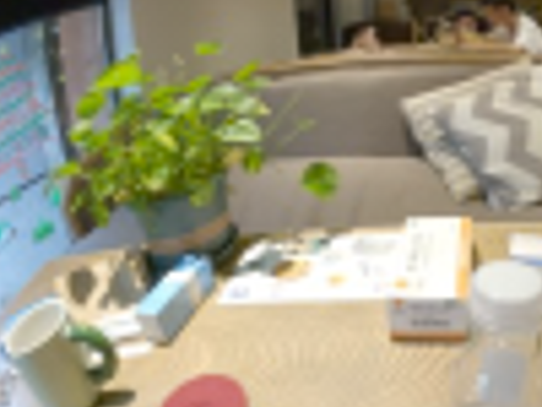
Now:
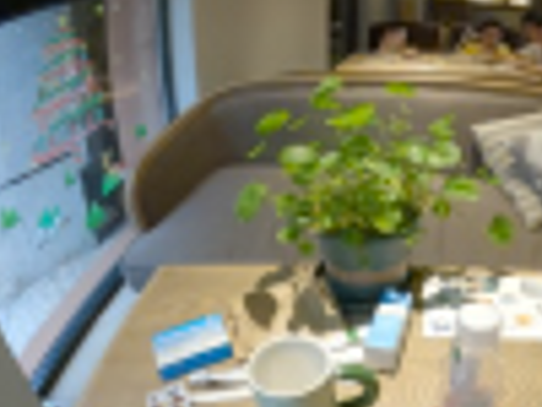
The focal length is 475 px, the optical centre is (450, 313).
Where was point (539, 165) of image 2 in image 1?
[464, 132]
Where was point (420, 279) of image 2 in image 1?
[242, 246]
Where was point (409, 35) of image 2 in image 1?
[377, 31]
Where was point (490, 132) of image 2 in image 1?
[418, 105]
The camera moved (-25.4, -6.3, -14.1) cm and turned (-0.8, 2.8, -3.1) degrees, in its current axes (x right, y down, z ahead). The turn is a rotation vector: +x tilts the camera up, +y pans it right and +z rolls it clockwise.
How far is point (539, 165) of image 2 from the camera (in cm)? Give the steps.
Match in image 1: (464, 132)
Lens distortion: too large to triangulate
Estimated depth ≈ 133.7 cm
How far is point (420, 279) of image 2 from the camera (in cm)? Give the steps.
Match in image 1: (242, 246)
Lens distortion: too large to triangulate
Estimated depth ≈ 72.5 cm
